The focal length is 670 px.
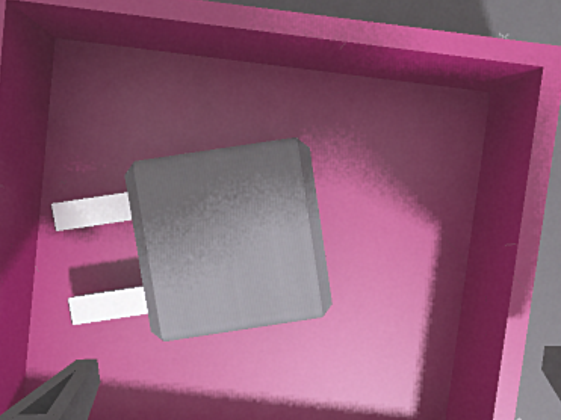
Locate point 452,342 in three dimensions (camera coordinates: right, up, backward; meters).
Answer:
(0.044, -0.033, -0.167)

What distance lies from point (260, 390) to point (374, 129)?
7.1 cm

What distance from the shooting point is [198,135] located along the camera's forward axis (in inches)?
6.48

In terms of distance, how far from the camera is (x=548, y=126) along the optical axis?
0.136m

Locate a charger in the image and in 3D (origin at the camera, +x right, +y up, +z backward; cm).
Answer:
(213, 240), at (-1.5, -0.7, -14.7)

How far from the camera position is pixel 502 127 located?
6.07 inches

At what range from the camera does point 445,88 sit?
166mm

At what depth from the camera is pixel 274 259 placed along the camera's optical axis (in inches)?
5.82

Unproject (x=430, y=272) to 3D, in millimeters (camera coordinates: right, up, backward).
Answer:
(37, -16, -167)

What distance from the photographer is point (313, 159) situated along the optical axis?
16.5 cm

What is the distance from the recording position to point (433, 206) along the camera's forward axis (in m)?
0.166

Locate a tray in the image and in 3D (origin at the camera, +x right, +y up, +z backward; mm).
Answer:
(402,245), at (31, -9, -166)

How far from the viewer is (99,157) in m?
0.164
